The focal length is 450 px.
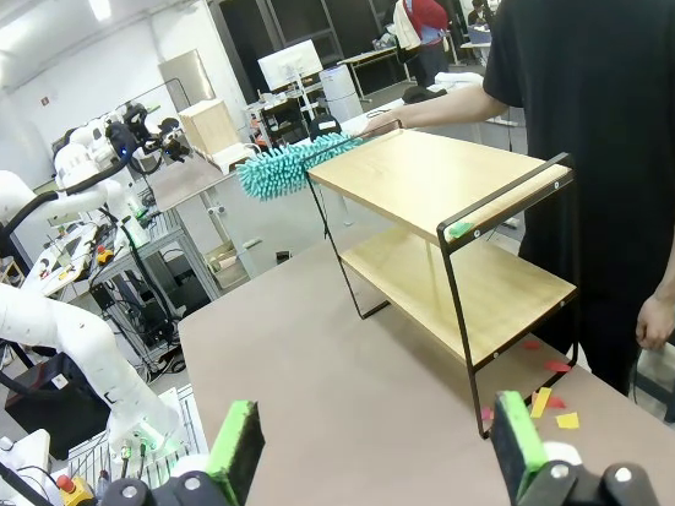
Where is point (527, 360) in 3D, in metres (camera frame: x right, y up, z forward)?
(0.314, -0.176, 0.679)

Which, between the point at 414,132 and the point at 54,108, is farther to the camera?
the point at 54,108

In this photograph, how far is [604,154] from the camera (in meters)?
0.537

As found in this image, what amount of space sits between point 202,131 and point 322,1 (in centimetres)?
336.9

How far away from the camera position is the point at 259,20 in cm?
479.1

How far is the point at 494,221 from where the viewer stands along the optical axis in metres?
0.456

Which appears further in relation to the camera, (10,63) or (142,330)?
(10,63)

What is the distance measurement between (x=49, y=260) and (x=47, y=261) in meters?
0.022

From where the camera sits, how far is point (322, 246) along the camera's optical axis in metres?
1.302

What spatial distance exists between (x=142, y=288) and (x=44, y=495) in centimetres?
186.0

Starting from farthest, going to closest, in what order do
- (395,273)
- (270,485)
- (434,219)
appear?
1. (395,273)
2. (270,485)
3. (434,219)

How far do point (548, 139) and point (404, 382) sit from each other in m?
0.473

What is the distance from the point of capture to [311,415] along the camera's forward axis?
772 millimetres

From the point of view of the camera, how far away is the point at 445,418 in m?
0.654

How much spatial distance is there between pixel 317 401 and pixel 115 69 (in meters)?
5.012

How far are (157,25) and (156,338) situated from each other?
379.6 centimetres

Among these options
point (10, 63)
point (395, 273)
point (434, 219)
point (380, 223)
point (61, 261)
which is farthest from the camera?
point (10, 63)

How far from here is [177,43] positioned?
4.611 meters

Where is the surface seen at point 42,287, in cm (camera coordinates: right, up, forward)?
(-173.8, -18.2, 223.1)

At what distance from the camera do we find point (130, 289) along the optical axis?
2.495 meters

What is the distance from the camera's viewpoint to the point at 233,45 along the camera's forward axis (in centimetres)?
481.2

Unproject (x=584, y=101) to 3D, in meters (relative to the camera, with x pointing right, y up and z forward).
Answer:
(0.341, 0.214, 0.530)

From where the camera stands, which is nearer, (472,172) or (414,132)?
(472,172)
